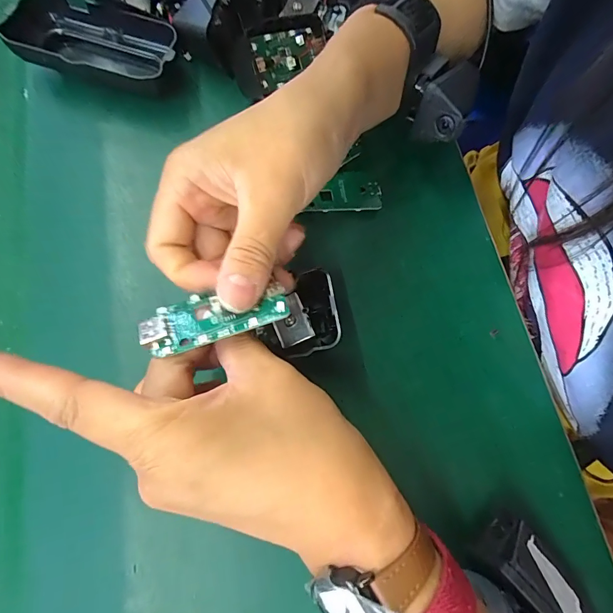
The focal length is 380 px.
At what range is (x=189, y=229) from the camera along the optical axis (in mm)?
179

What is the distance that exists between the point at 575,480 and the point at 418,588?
0.14 meters

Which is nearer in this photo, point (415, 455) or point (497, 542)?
point (497, 542)

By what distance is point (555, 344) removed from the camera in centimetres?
22.6

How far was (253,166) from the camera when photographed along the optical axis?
0.16 m

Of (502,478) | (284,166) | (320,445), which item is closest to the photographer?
(320,445)

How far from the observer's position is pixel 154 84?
252 mm

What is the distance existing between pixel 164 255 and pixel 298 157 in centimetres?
7.4

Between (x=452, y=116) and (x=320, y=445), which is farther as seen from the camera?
(x=452, y=116)

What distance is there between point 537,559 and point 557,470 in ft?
0.20

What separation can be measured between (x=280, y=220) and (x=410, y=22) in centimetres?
14.7

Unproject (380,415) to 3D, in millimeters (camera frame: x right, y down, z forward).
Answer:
(45, 67, 237)

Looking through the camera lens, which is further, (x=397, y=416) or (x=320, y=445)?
(x=397, y=416)

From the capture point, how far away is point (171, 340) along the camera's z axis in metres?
0.16

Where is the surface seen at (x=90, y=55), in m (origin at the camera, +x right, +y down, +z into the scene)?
(-0.159, -0.184, 0.281)

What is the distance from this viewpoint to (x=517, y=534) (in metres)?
0.17

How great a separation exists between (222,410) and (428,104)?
0.645 ft

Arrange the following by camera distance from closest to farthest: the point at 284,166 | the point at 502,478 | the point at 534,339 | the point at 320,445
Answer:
1. the point at 320,445
2. the point at 284,166
3. the point at 502,478
4. the point at 534,339

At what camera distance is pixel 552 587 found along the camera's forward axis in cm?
17.0

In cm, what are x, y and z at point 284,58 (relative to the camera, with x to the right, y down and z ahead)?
(-1.5, -16.7, 25.7)

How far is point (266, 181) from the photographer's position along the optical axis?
16.0 cm

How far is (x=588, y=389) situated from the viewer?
207mm

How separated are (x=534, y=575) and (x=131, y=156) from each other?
32.0 cm
